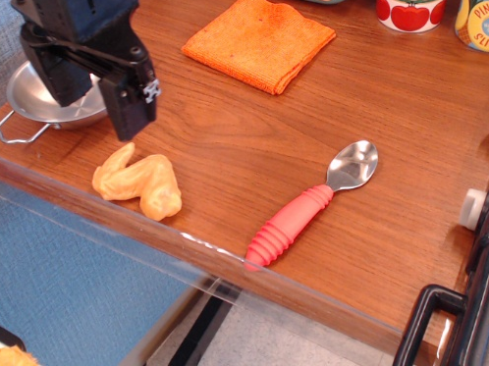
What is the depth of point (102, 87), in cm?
31.4
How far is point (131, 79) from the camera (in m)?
0.312
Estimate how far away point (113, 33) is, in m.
0.311
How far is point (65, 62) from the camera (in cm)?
35.9
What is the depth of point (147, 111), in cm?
34.9
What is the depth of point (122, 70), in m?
0.308
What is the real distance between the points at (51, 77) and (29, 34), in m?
0.028
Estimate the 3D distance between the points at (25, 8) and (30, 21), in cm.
1.1
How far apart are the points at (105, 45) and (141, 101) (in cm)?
4.7
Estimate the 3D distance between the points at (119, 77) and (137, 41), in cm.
2.1
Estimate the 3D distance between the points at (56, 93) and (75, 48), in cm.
4.2
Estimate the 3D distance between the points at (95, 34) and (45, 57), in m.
0.052
